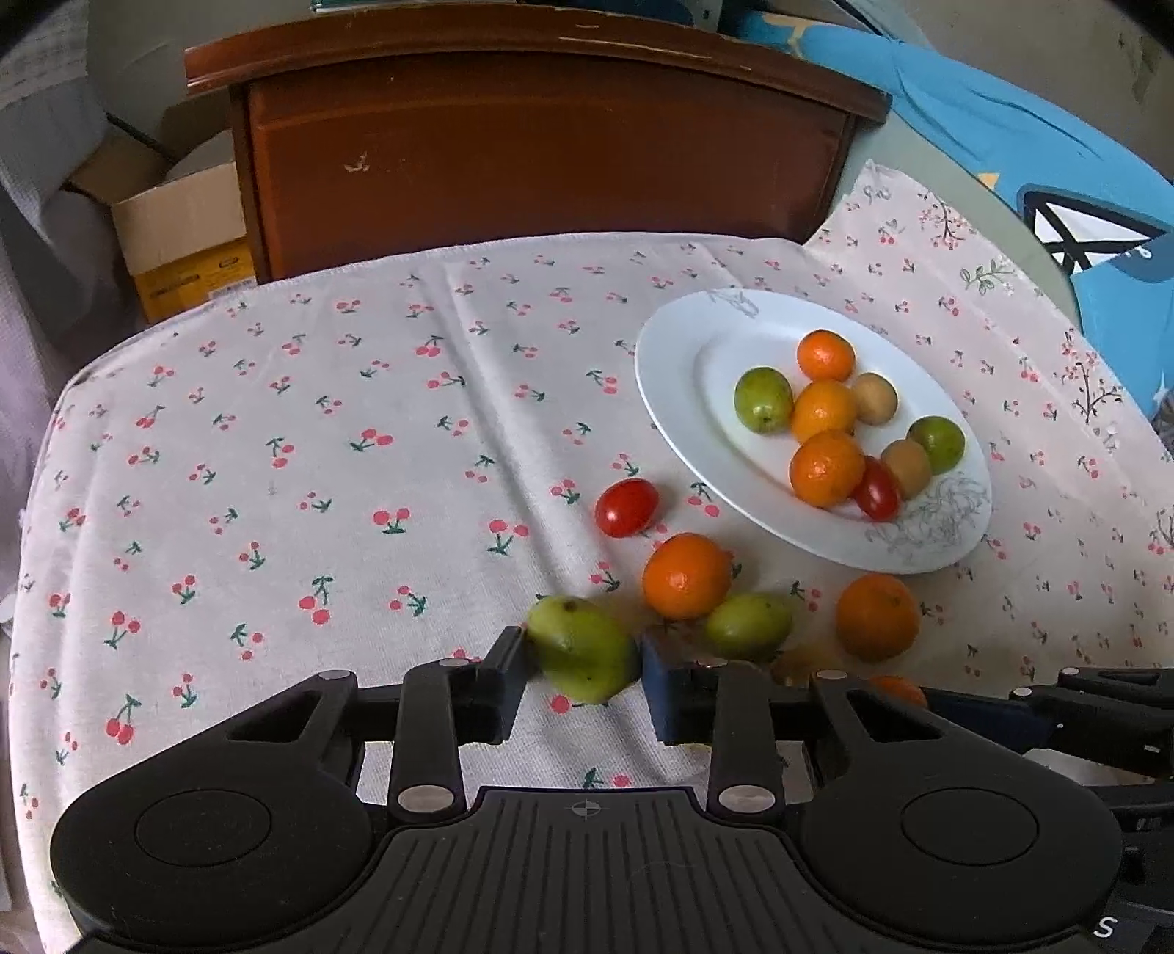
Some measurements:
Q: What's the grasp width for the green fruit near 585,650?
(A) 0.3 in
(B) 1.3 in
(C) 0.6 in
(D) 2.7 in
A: B
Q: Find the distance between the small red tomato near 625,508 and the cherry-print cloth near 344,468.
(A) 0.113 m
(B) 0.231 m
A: A
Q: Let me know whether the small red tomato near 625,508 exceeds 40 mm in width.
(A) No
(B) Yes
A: A
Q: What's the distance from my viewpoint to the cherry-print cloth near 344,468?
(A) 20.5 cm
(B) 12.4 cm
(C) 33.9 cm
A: A
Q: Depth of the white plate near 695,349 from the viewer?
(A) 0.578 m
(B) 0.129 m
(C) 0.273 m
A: C
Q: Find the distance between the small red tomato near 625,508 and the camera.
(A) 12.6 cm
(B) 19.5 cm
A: B
